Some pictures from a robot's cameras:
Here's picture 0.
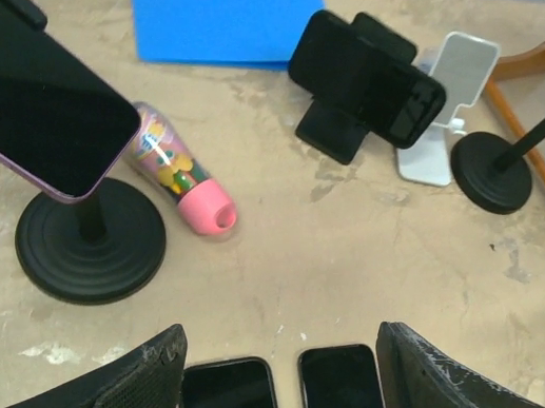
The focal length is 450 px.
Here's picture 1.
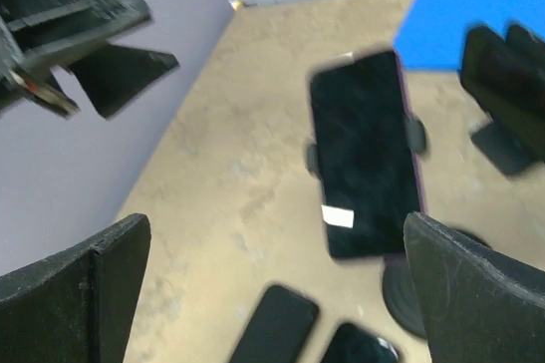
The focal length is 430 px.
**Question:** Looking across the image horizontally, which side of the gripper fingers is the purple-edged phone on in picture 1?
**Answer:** Right

